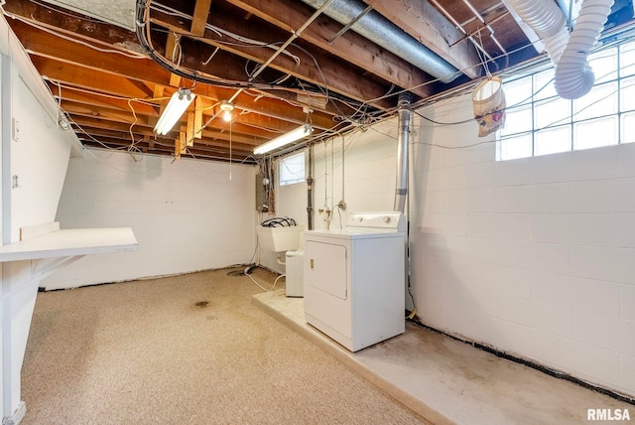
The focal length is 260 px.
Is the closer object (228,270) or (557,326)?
(557,326)

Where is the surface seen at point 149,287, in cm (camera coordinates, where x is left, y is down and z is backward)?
(263, 117, -401)

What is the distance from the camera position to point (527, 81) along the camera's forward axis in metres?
1.94

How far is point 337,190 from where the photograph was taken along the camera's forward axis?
140 inches

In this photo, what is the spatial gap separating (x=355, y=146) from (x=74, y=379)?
10.9ft

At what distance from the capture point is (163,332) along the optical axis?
99.6 inches

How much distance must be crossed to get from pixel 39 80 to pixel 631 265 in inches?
165

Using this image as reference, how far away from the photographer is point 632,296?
4.84 feet

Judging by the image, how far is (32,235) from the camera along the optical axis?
1.79 m

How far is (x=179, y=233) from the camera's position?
4.86 metres

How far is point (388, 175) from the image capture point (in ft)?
9.32

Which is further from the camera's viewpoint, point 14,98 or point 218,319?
point 218,319

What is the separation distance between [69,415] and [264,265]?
378cm

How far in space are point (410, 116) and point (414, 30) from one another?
1.04 m

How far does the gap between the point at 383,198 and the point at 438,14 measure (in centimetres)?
166

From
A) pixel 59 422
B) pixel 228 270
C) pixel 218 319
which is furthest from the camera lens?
pixel 228 270

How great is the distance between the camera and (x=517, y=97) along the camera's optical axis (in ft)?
6.57

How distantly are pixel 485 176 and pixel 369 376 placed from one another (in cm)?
177

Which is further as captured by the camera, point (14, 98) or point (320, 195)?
point (320, 195)

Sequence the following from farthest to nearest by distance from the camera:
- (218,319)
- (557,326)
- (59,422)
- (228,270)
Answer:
1. (228,270)
2. (218,319)
3. (557,326)
4. (59,422)

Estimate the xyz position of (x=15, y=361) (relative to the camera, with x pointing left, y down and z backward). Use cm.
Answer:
(167, 83, -142)

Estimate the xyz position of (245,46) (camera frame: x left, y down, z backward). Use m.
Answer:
(0.47, -1.10, -1.69)

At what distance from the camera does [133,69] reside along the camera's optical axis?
6.70ft
